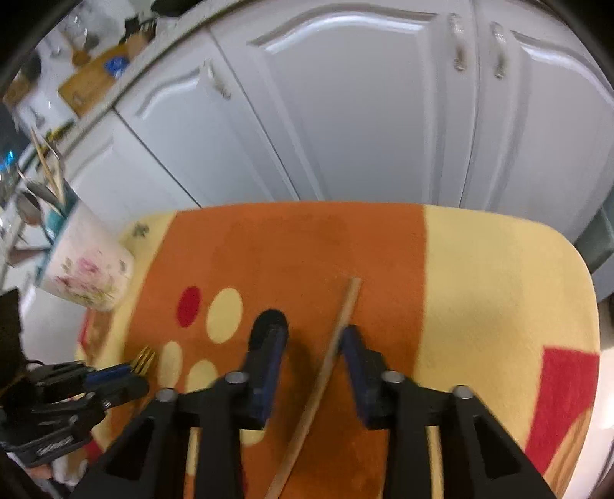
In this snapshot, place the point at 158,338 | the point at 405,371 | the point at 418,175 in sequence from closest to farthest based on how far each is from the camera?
1. the point at 405,371
2. the point at 158,338
3. the point at 418,175

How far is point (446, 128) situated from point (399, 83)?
12.1cm

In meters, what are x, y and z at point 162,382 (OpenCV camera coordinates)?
(-0.119, 0.089, 0.150)

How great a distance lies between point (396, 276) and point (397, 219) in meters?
0.042

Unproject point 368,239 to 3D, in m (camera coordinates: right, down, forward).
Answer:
(0.039, -0.022, 0.151)

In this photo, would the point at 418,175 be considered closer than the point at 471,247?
No

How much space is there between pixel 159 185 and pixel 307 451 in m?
0.860

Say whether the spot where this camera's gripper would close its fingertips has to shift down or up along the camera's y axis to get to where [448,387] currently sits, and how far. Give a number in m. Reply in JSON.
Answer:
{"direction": "down", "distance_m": 0.023}

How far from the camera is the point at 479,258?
119 mm

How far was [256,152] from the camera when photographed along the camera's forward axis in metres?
0.530

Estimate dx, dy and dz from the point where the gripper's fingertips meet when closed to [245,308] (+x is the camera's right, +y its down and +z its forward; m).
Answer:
(-0.045, -0.012, 0.028)

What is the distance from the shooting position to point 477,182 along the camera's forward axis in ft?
1.304

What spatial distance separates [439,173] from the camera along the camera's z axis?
1.402 ft

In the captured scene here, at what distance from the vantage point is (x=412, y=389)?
70 millimetres

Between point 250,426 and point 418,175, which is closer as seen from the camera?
point 250,426

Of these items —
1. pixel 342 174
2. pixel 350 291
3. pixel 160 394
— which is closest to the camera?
pixel 160 394

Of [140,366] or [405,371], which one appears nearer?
[405,371]

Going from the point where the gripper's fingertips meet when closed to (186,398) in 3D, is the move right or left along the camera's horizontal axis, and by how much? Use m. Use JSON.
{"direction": "left", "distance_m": 0.046}

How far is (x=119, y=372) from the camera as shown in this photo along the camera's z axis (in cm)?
12.7

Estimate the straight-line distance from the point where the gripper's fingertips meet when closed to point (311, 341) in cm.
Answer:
0.5

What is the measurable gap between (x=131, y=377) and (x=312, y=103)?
1.608 ft

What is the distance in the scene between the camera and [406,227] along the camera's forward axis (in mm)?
146

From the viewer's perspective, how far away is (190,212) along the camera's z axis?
9.38 inches

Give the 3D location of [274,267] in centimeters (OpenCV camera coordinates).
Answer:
(-2.4, -0.3, 16.5)

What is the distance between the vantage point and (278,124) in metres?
0.439

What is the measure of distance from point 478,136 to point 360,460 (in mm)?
503

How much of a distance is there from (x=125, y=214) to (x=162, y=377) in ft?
2.203
